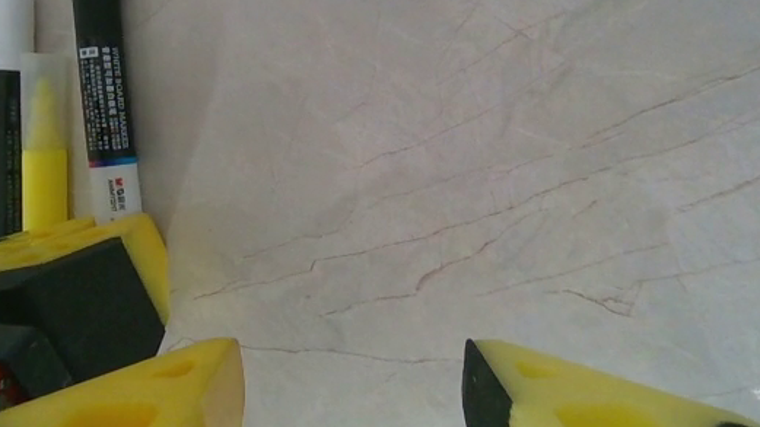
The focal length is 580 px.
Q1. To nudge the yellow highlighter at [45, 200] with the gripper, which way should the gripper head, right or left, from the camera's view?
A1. left

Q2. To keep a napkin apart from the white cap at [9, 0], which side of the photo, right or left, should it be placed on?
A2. right

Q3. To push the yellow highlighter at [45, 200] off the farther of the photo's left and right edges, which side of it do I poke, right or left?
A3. left

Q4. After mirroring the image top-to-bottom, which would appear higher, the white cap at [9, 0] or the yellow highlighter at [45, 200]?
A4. the yellow highlighter

